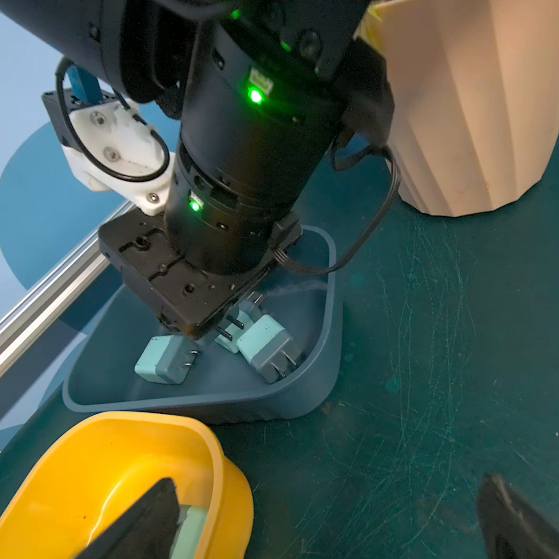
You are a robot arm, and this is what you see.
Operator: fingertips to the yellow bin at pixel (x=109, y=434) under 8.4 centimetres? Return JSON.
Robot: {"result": false}
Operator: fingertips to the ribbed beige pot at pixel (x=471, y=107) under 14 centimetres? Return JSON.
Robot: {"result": false}
